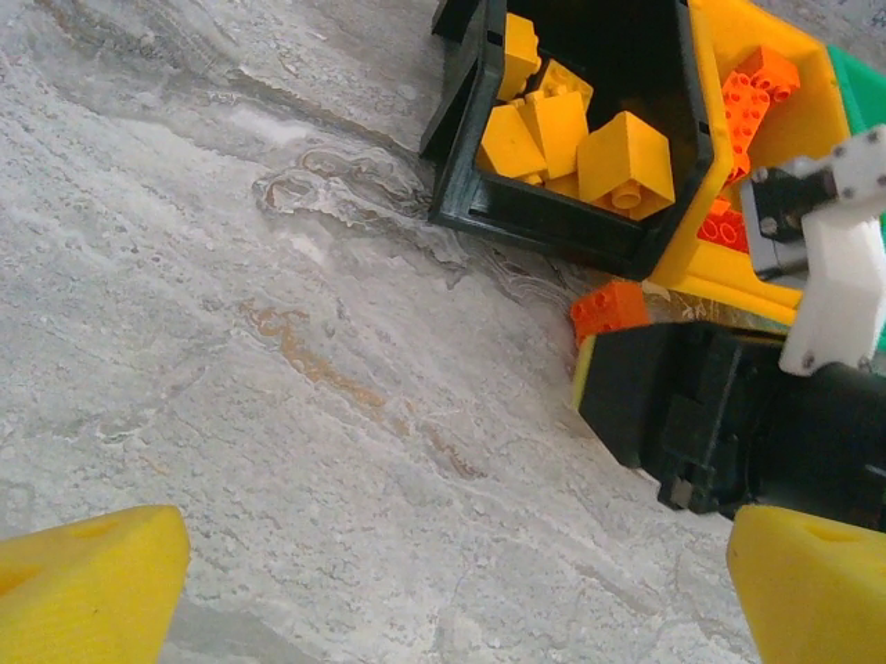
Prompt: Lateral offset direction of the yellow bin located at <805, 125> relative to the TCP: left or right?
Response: right

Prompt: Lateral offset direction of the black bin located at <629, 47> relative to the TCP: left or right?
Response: right

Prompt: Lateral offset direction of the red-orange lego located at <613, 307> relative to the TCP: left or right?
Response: right

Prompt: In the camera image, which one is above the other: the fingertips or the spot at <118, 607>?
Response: the fingertips

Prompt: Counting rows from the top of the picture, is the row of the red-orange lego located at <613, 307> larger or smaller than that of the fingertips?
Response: smaller

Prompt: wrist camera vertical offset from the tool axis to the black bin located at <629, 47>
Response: up 8.7 centimeters

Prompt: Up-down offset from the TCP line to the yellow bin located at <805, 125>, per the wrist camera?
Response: up 4.4 centimeters

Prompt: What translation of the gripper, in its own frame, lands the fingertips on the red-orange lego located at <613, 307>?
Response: right 7.7 centimeters, down 3.2 centimeters, forward 17.9 centimeters

